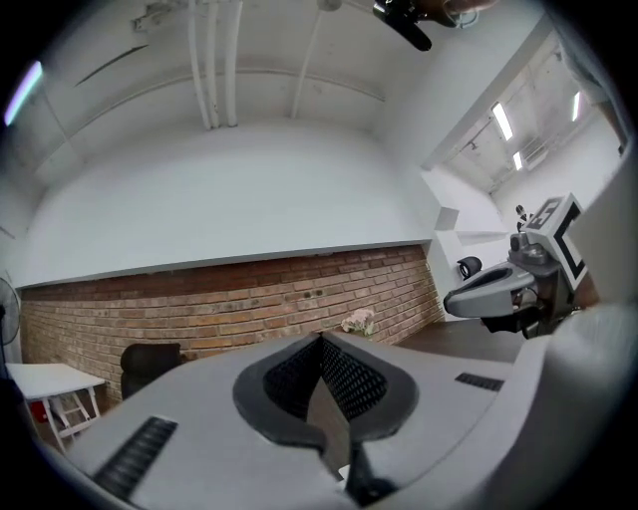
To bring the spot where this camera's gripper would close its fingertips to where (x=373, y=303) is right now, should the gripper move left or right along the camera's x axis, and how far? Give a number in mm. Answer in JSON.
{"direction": "right", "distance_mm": 344}

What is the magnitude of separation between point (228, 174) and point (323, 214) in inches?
28.07

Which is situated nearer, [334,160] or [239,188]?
[239,188]

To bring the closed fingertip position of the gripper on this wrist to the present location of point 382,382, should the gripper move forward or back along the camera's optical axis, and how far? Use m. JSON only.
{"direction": "back", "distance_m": 0.063}

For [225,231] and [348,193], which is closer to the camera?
[225,231]

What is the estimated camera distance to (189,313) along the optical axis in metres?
0.63

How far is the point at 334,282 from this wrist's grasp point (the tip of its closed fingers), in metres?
0.82

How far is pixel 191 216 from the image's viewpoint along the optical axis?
27.22 inches

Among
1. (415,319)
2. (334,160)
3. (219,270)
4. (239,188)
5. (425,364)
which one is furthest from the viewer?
(334,160)

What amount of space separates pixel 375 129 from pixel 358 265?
201.6 centimetres

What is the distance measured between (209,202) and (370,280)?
45.00 inches

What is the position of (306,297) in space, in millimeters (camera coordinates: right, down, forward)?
(-77, 246, 841)

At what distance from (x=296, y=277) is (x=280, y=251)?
196 millimetres

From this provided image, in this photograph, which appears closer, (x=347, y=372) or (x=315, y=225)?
(x=347, y=372)

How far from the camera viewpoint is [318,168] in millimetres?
1107

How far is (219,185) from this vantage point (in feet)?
2.67

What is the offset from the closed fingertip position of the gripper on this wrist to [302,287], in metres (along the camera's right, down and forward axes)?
(-0.109, 0.137, 0.747)

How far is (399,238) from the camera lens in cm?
103.9

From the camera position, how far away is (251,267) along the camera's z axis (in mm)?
821

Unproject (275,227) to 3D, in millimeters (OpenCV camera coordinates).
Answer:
(-246, -151, 808)

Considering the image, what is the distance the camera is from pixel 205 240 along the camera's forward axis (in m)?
0.67

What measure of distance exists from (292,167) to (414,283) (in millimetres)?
1322

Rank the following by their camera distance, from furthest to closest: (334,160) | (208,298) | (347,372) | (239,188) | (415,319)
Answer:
1. (334,160)
2. (415,319)
3. (239,188)
4. (208,298)
5. (347,372)

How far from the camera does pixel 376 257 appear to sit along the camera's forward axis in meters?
1.08

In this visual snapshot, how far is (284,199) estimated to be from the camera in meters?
0.90

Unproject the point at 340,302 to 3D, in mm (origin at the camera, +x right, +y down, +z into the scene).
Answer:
(124, 289, 881)

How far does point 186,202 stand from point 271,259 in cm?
64.6
